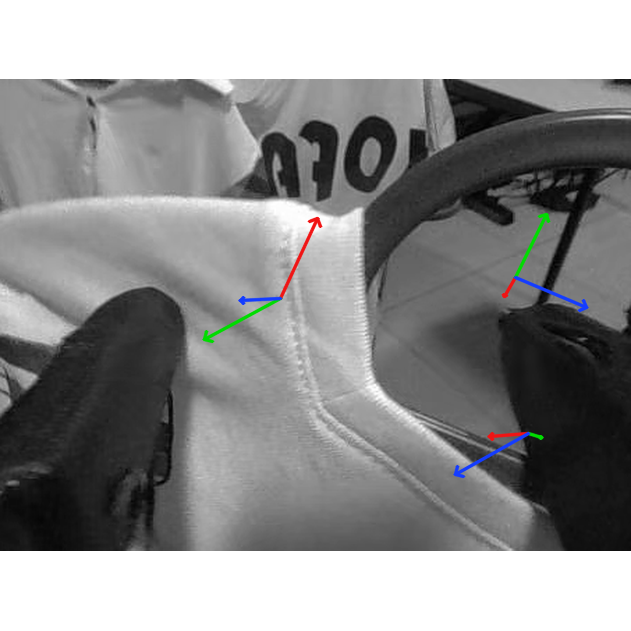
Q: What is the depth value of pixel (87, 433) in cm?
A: 6.3 centimetres
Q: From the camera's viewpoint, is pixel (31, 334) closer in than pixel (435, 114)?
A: yes
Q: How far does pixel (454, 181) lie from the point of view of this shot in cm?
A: 8.9 centimetres
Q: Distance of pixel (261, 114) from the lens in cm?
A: 63.6 centimetres
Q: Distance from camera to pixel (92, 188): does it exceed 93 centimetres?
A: no
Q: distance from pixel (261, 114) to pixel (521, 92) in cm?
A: 28.4 centimetres
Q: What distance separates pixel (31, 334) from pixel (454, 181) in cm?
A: 9.9 centimetres
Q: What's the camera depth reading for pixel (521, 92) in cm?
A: 58.7 centimetres
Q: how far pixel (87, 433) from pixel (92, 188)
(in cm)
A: 55.5 centimetres
